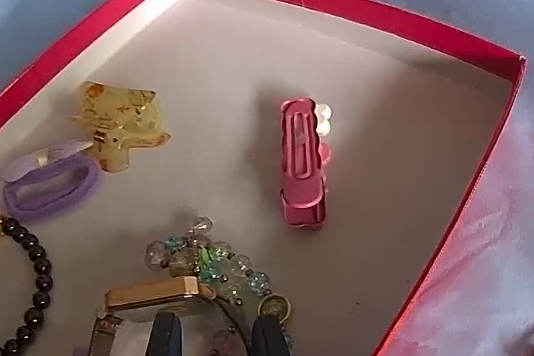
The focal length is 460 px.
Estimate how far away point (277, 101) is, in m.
0.20
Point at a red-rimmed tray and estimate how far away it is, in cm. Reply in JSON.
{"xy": [348, 0], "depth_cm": 19.5}
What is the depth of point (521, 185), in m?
0.15
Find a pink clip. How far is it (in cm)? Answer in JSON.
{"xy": [303, 161], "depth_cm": 16.9}
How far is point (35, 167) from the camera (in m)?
0.20
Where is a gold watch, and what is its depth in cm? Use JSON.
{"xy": [152, 297], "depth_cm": 14.0}
